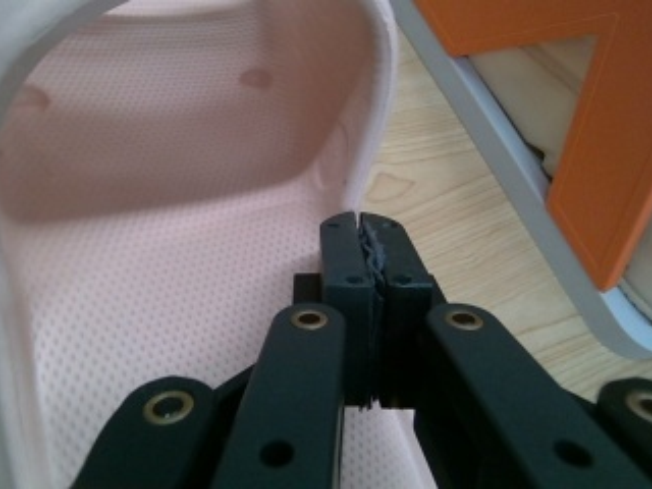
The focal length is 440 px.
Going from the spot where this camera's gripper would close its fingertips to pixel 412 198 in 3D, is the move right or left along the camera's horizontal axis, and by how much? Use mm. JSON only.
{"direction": "right", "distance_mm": 25}

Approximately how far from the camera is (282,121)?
14.9cm

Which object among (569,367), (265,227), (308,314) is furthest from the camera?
(569,367)

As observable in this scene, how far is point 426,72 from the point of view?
19.2cm

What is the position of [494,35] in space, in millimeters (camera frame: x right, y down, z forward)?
(61, -76, 162)

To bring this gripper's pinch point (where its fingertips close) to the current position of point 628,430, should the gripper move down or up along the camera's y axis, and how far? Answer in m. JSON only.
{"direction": "down", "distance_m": 0.020}

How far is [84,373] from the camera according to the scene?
95 mm

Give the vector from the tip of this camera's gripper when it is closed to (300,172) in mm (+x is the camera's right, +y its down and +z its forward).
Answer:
(-15, -26, 36)

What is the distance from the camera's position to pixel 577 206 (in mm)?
155

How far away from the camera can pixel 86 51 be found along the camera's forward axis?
5.28 inches

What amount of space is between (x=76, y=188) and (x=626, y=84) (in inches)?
6.20

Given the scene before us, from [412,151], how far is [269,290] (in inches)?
3.38

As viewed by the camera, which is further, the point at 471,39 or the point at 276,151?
the point at 471,39

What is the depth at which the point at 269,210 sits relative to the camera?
140 mm

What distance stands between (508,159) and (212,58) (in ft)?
0.384

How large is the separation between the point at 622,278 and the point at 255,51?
15.5cm

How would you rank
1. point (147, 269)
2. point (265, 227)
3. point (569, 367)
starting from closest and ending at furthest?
1. point (147, 269)
2. point (265, 227)
3. point (569, 367)

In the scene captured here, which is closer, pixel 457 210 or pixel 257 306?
pixel 257 306

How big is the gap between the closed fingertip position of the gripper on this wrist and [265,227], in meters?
0.036

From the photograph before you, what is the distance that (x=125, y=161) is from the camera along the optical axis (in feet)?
0.410

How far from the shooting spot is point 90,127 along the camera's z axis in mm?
124

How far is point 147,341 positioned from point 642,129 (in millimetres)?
148

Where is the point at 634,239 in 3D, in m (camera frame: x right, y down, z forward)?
(0.100, -0.002, 0.145)

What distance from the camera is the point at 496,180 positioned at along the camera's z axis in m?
0.181

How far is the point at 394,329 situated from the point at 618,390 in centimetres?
3.5

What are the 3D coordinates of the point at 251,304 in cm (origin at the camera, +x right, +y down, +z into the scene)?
(-2.0, 1.6, 11.9)

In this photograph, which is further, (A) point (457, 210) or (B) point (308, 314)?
(A) point (457, 210)
